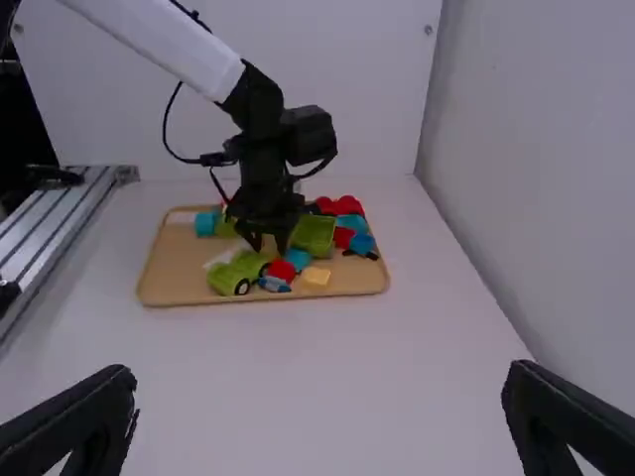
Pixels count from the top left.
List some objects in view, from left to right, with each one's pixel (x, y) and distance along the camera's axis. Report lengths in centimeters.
wooden tray: [174, 274]; 60.6 cm
blue toy block: [205, 222]; 68.0 cm
green toy truck: [236, 277]; 56.3 cm
yellow toy block: [317, 276]; 58.4 cm
red toy block: [342, 237]; 65.7 cm
red toy block: [346, 204]; 73.7 cm
blue toy block: [357, 223]; 69.7 cm
blue toy block: [362, 244]; 64.5 cm

